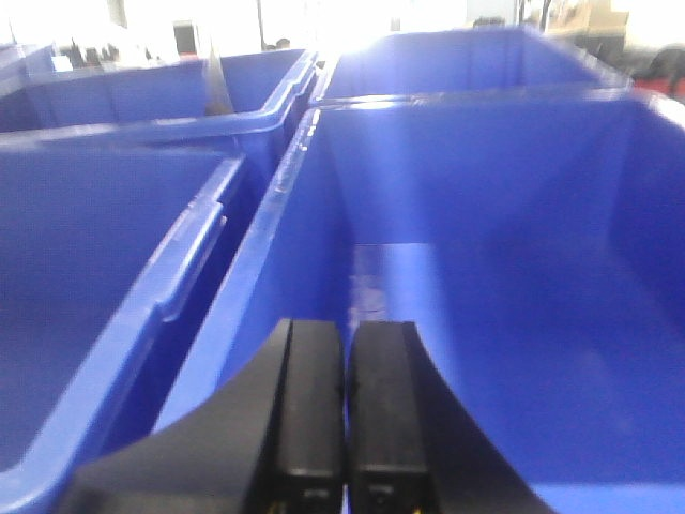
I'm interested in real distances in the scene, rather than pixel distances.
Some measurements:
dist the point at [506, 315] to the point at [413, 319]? 8.7 centimeters
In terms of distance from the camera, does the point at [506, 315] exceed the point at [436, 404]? yes
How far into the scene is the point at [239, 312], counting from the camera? 26.1 centimeters
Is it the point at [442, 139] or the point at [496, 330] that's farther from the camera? the point at [442, 139]
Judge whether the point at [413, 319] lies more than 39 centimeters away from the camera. yes
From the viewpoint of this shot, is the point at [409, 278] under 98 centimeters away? yes
